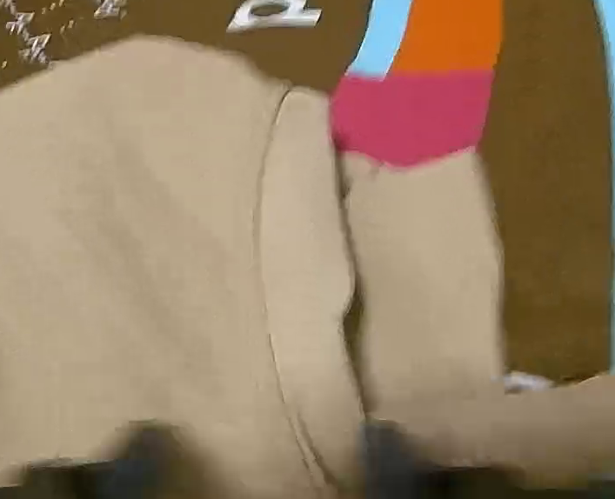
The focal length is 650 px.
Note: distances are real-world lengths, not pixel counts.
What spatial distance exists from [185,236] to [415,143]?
6.95 inches

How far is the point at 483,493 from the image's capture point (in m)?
0.085

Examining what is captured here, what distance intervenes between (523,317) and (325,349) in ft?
0.370

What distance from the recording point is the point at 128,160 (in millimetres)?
202

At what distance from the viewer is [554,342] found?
0.226 meters

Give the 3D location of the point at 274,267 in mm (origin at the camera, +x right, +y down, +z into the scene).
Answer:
(-9, 5, 170)

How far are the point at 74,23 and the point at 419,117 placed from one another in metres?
0.351

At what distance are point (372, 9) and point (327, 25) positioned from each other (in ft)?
0.115

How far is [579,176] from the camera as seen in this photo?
11.08 inches

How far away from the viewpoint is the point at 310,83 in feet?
1.270

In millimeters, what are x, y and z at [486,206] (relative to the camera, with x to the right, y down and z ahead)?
(72, -18, 253)

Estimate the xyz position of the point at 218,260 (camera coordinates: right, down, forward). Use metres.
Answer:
(-0.024, 0.003, 0.173)

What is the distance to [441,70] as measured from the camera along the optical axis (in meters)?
0.366

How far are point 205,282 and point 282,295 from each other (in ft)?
0.069

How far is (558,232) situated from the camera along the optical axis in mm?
262

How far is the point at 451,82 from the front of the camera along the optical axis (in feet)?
1.164

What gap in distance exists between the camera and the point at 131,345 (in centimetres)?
15.8

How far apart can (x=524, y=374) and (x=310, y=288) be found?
0.099 m
